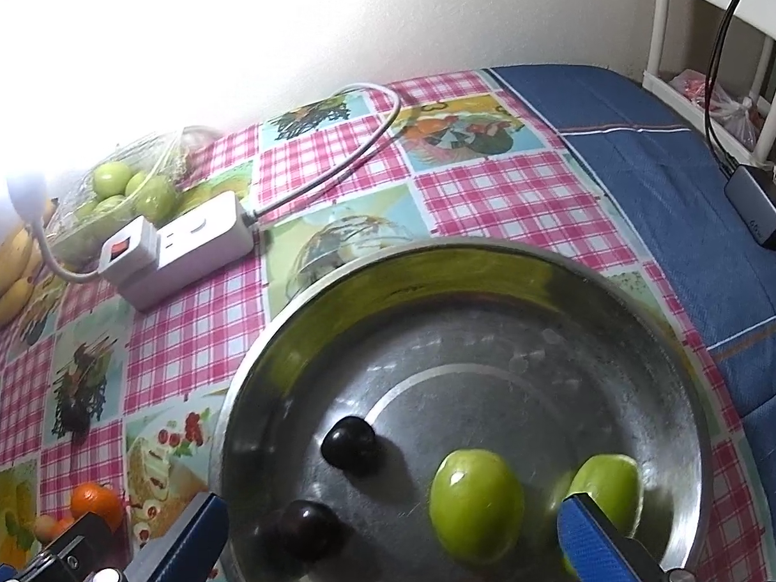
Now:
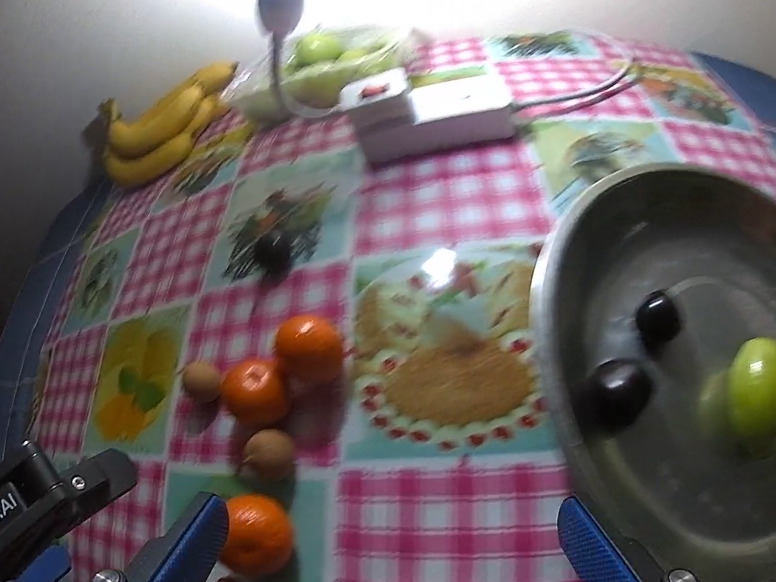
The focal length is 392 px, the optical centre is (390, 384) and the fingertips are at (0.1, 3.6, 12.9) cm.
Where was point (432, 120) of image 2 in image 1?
[170, 262]
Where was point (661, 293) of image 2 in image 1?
[342, 423]
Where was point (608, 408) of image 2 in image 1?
[292, 550]
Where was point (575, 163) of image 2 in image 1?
[302, 269]
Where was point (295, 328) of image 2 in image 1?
[83, 493]
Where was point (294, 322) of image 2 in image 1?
[78, 491]
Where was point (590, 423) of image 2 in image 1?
[285, 563]
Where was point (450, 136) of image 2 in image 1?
[192, 271]
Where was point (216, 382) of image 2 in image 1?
[54, 531]
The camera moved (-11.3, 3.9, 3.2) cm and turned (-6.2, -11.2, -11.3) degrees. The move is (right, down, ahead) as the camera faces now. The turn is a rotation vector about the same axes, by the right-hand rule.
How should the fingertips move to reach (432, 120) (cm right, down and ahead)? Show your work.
Same point in image 1: (170, 262)
Lens distortion: too large to triangulate
Depth ≈ 21.6 cm
Right of the camera ≈ 2.8 cm
Down from the camera ≈ -17.5 cm
Offset = (right, down, depth) − fingertips = (2.8, -17.5, 21.6) − (0.1, 3.6, 12.9) = (2.7, -21.1, 8.7) cm
Between the fingers? no
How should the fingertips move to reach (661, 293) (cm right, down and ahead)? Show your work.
Same point in image 1: (342, 423)
Lens distortion: too large to triangulate
Depth ≈ 14.5 cm
Right of the camera ≈ 12.5 cm
Down from the camera ≈ -4.2 cm
Offset = (right, down, depth) − fingertips = (12.5, -4.2, 14.5) − (0.1, 3.6, 12.9) = (12.4, -7.8, 1.6) cm
Between the fingers? no
